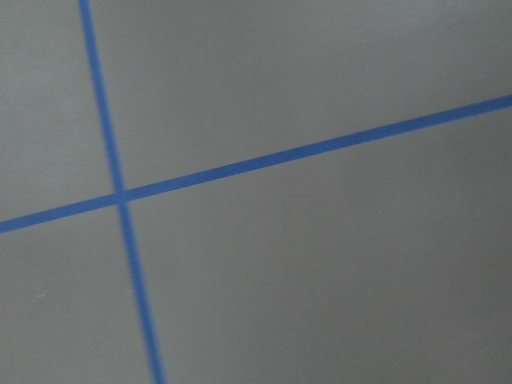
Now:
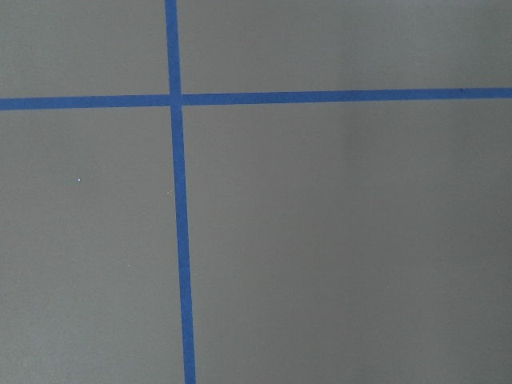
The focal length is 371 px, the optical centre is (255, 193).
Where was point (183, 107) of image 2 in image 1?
[129, 203]
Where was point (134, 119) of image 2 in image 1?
[84, 225]
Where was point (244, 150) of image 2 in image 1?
[196, 232]
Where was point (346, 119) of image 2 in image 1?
[298, 177]
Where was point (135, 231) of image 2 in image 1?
[99, 341]
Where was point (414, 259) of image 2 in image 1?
[418, 320]
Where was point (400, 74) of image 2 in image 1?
[347, 118]
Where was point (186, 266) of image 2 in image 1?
[157, 371]
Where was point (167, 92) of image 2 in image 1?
[111, 192]
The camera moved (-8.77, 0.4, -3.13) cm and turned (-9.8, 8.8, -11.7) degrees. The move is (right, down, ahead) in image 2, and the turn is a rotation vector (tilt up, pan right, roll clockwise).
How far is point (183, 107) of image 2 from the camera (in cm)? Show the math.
Same point in image 1: (129, 203)
Lens distortion: small
Without the rotation = (129, 203) rotated by (9.8, -8.8, 11.7) degrees = (66, 104)
Shift in x = 66 - 183 = -117 px
Pixels from centre = 66 - 255 = -189 px
Depth = (focal length * move right - pixels from centre * move ahead) / shift = (371 * (-8.77) - (-189) * (-3.13)) / (-117) = (-3253.67 - 591.57) / (-117) = -3845.24 / (-117) = 32.9 cm
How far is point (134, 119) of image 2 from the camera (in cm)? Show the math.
Same point in image 1: (84, 225)
Lens distortion: small
Without the rotation = (84, 225) rotated by (9.8, -8.8, 11.7) degrees = (11, 117)
Shift in x = 11 - 134 = -123 px
Pixels from centre = 11 - 255 = -244 px
Depth = (focal length * move right - pixels from centre * move ahead) / shift = (371 * (-8.77) - (-244) * (-3.13)) / (-123) = (-3253.67 - 763.72) / (-123) = -4017.39 / (-123) = 32.7 cm
